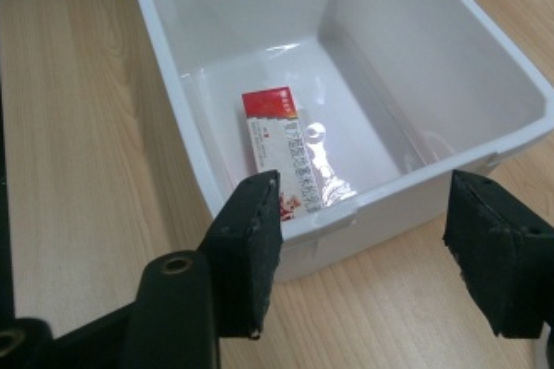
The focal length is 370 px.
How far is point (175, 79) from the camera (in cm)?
17.0
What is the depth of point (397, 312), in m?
0.25
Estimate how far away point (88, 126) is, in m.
0.30
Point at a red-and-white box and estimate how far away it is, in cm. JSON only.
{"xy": [284, 148], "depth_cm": 27.5}
